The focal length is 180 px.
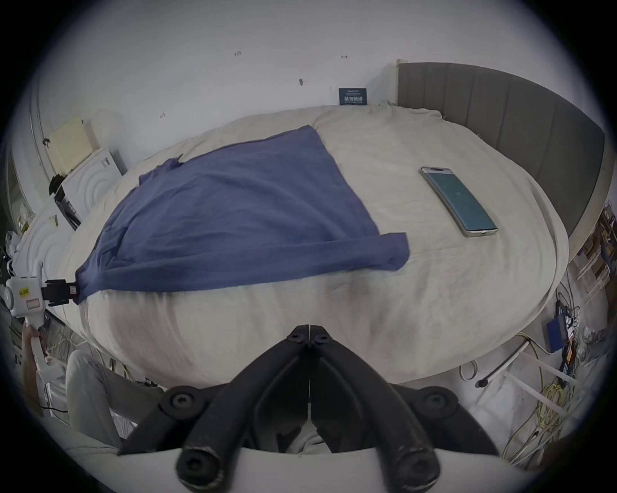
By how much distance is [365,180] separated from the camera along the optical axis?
27.4 centimetres

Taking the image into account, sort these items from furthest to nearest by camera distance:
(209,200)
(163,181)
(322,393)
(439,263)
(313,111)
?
(313,111) → (163,181) → (209,200) → (439,263) → (322,393)

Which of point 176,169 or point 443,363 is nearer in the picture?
point 443,363

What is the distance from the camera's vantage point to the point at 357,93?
0.846 meters

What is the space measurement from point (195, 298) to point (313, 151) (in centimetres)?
32.8

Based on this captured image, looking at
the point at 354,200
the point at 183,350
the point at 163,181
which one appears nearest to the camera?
the point at 183,350

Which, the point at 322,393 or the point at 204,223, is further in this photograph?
the point at 204,223

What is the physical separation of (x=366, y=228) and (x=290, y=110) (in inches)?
39.56

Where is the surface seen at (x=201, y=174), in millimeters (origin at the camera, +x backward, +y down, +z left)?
(-356, -167, 247)

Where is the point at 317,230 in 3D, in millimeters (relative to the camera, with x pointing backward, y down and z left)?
(-208, -18, -10)

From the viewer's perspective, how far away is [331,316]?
0.151 meters

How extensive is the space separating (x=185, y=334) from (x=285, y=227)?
167mm

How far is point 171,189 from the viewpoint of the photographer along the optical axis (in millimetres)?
336

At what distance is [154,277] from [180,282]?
0.043m

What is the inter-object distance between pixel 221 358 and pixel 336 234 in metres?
0.173

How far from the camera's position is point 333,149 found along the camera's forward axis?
0.353 m

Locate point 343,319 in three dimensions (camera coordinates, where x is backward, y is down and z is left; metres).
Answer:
(-0.149, 0.063, -0.030)

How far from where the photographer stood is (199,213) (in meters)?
0.262

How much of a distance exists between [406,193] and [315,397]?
0.275 m

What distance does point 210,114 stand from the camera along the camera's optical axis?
34.20 inches

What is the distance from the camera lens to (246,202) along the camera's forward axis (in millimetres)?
259

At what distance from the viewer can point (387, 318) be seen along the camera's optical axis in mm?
143

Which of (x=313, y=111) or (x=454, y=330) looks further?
(x=313, y=111)
